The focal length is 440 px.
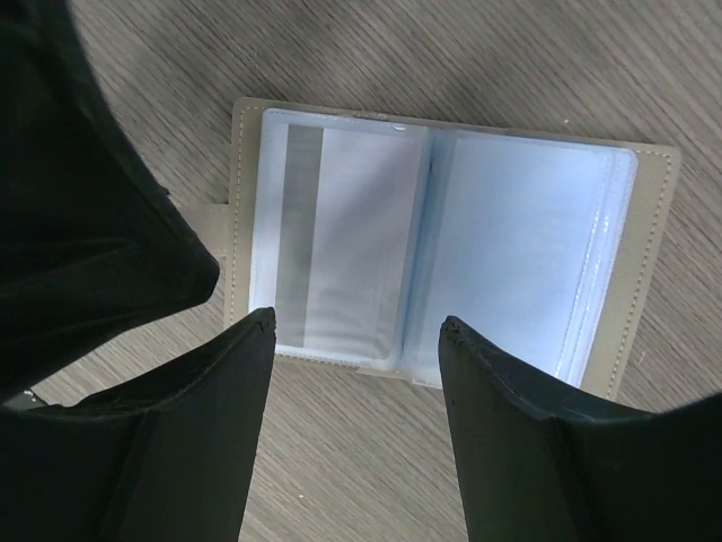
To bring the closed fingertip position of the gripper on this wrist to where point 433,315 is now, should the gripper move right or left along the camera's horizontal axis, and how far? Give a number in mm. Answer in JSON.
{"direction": "right", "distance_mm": 29}

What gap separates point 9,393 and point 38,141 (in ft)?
0.152

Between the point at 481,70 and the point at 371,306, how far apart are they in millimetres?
95

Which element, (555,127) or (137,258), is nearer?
(137,258)

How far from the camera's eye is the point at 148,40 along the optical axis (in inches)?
6.53

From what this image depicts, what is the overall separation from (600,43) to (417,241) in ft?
0.305

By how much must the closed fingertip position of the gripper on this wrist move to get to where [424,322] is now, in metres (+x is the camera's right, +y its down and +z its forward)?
(0.026, 0.001, 0.017)

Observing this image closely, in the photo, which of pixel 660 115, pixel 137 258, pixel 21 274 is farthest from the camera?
pixel 660 115

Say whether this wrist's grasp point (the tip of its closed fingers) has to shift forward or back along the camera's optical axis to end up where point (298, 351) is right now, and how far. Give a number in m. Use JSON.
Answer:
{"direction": "forward", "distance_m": 0.029}

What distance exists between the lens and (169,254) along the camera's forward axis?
0.333 feet

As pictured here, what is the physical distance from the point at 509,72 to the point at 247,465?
6.03 inches

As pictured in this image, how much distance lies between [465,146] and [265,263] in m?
0.085

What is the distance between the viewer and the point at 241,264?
18.1 centimetres

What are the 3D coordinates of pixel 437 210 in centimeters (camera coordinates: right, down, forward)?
(2.6, -2.1, 15.7)

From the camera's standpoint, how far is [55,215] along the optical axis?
74mm

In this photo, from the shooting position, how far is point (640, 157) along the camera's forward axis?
159mm

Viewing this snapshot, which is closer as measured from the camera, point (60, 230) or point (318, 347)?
point (60, 230)

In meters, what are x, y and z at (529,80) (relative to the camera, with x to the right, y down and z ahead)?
(0.060, -0.068, 0.157)

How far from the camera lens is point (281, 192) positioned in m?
0.163

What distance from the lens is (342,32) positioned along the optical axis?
0.159 m

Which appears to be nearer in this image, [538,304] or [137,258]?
[137,258]

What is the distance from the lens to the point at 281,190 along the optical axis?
0.535 ft

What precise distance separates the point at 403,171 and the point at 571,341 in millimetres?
86

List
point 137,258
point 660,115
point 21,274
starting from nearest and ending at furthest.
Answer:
point 21,274 < point 137,258 < point 660,115

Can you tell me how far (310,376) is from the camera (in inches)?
7.58

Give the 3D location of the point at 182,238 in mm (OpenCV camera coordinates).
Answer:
(-42, -7, 102)

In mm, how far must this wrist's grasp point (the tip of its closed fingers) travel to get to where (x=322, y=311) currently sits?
26
